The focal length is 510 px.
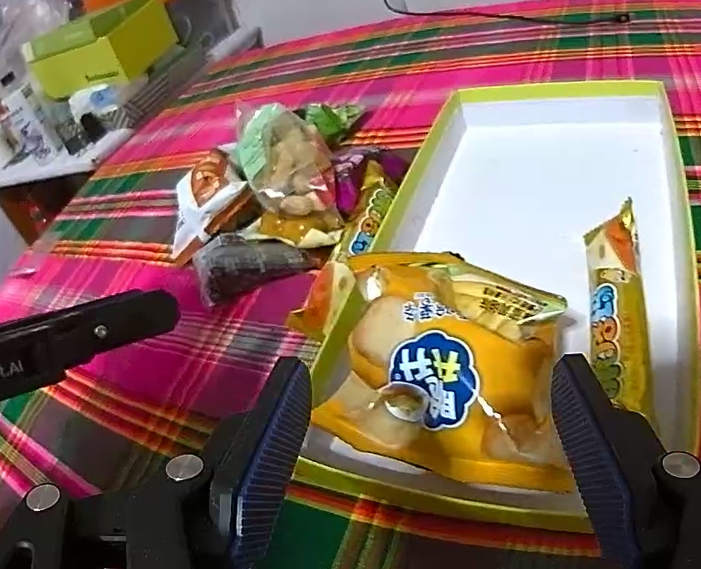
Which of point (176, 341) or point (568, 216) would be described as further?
point (176, 341)

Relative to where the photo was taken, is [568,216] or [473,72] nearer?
[568,216]

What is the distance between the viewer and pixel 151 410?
281 millimetres

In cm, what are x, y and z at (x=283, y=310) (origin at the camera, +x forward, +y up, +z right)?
(30.2, -1.6, -4.0)

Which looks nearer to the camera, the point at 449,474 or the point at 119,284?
the point at 449,474

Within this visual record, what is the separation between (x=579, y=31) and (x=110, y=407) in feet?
1.763

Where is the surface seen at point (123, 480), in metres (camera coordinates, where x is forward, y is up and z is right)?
(0.251, -0.110, -0.129)

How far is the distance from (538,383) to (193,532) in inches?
5.10

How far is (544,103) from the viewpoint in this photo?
1.044 feet

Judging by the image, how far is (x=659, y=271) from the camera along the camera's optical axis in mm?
215

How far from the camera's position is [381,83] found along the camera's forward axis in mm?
484

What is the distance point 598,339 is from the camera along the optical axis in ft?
0.597

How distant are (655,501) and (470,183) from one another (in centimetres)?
27.0

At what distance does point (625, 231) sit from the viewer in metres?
0.208

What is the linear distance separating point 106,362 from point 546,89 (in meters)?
0.359

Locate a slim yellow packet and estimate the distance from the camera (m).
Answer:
(616,316), 0.182 m

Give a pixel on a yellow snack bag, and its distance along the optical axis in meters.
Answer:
(454, 366), 0.169 meters

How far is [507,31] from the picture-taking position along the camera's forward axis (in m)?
0.492

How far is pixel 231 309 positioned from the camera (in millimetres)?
319
